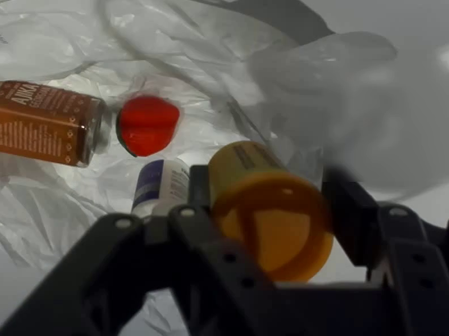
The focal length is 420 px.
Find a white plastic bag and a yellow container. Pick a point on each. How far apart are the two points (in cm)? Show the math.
White plastic bag: at (31, 46), depth ≈ 28.5 cm
Yellow container: at (272, 217), depth ≈ 15.3 cm
Gap in the image plane ≈ 16.6 cm
Depth gap = 28.5 - 15.3 = 13.2 cm
Total distance = √(gap in the image plane² + depth gap²) = √(16.6² + 13.2²) = 21.2 cm
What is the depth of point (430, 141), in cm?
33.9
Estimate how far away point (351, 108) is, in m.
0.26
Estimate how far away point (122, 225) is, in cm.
11.5
